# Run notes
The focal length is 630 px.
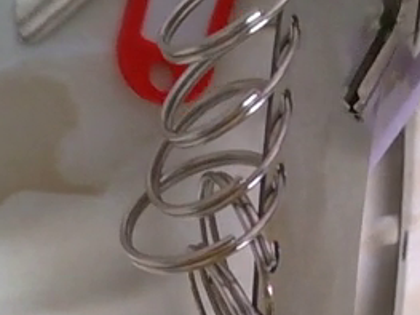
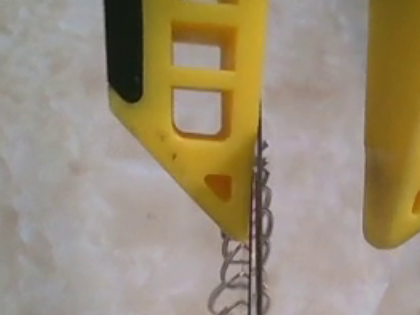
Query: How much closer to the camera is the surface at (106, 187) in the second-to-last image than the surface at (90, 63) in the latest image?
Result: 0.322 metres
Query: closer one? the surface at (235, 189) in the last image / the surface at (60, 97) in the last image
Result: the surface at (235, 189) in the last image
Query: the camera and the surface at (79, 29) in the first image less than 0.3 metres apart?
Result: yes
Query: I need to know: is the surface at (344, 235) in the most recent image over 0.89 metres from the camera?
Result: no
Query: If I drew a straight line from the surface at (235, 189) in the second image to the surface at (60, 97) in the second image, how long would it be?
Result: 0.336 metres
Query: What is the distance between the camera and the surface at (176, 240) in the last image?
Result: 0.355 metres
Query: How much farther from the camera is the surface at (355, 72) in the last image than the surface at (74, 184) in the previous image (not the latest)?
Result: 0.345 metres
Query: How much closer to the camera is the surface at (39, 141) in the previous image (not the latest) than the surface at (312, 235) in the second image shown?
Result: 0.235 metres
